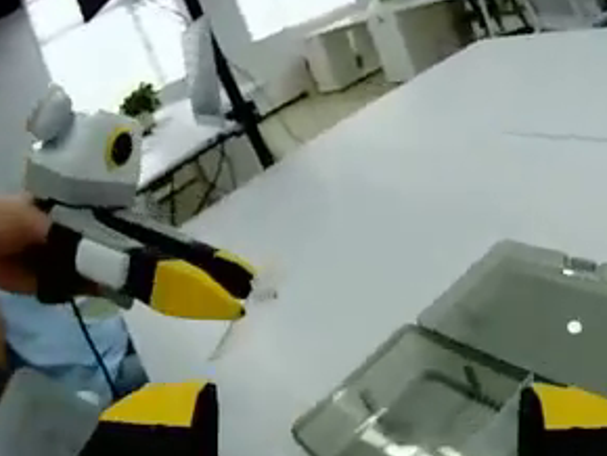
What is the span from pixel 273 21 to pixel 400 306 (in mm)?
5225

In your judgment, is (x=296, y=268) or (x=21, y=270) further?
(x=296, y=268)

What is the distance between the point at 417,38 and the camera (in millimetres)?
3701

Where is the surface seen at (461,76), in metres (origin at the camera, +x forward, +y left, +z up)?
(0.933, -0.361, 0.351)

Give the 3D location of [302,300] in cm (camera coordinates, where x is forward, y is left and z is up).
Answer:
(47.4, 0.2, -7.8)

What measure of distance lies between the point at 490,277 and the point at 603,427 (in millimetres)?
273

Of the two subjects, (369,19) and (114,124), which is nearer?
(114,124)

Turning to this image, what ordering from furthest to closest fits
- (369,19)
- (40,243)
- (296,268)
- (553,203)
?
(369,19), (296,268), (553,203), (40,243)

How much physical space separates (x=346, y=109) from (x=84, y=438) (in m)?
3.975

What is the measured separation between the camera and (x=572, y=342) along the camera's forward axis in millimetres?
242

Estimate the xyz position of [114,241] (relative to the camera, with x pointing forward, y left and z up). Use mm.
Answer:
(234, 107, -9)

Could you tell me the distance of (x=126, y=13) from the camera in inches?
170.02

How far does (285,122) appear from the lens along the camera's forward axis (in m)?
4.599

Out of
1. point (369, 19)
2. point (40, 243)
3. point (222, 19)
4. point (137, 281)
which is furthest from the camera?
point (222, 19)

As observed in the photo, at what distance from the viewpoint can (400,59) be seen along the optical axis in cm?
378.9

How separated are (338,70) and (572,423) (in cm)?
500.6

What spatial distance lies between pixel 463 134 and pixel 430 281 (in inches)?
13.49

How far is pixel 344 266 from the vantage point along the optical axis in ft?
1.616

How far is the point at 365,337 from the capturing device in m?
0.381

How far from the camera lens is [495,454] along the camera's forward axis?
0.229 metres

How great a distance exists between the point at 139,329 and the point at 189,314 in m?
0.398

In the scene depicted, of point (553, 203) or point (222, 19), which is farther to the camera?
point (222, 19)

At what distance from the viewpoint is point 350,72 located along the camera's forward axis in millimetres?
4789
